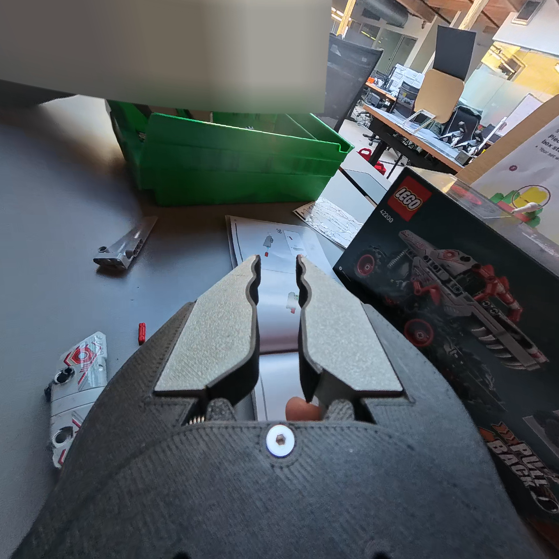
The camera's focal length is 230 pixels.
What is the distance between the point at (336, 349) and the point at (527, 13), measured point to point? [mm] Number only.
8329

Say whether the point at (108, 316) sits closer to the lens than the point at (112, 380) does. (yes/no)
no

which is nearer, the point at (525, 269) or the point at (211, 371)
point at (211, 371)

